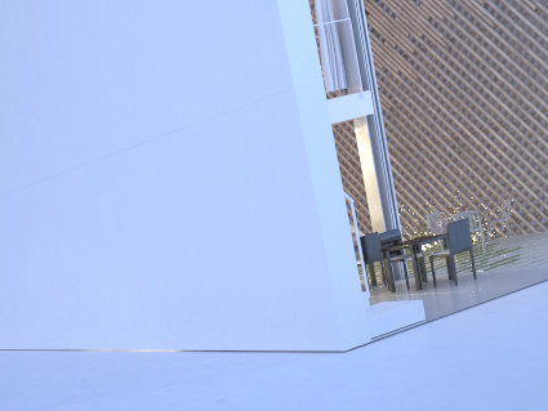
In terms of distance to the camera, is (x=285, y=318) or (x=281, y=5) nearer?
(x=281, y=5)

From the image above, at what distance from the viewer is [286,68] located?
6102mm

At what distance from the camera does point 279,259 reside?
6.49m

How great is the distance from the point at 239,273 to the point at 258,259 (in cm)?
26

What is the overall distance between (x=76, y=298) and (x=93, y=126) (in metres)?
1.63

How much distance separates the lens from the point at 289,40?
609 centimetres

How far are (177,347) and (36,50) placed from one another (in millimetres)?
2425

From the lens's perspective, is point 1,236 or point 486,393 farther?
point 1,236

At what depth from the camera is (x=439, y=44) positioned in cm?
1045

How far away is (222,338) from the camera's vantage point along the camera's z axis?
23.7ft

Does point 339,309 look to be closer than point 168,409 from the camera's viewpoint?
No

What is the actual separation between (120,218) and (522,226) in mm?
4385

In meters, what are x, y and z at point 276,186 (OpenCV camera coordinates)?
(0.01, -0.09, 6.37)

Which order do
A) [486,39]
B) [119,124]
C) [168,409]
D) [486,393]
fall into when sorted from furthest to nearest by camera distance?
[486,39], [119,124], [168,409], [486,393]

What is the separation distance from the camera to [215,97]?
6717mm

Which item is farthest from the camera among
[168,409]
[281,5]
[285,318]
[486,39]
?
[486,39]

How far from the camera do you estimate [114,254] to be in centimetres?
831

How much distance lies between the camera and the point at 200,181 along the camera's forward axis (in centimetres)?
705

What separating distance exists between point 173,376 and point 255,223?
1042mm

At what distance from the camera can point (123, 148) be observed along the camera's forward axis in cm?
781

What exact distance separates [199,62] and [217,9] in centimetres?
36

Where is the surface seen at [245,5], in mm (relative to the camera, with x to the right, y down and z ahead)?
(-159, -971, 6307)

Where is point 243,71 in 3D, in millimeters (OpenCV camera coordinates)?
(-176, -675, 6439)
